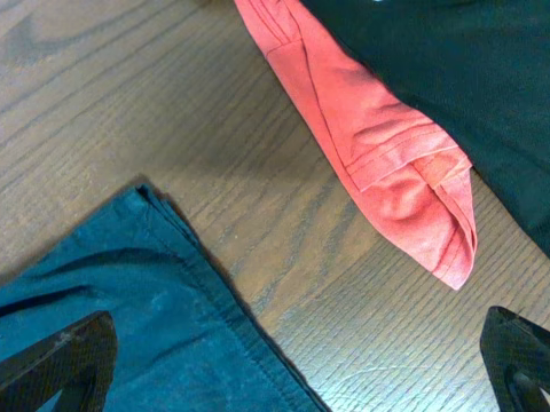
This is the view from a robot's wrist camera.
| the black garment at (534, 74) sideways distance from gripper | Right 0.146 m |
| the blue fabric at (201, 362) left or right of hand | Left |
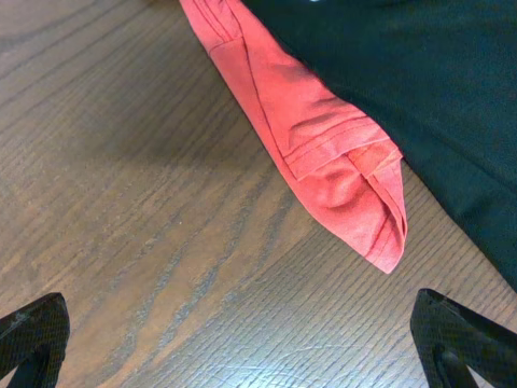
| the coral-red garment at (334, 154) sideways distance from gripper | Right 0.058 m |
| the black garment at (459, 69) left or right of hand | Right |
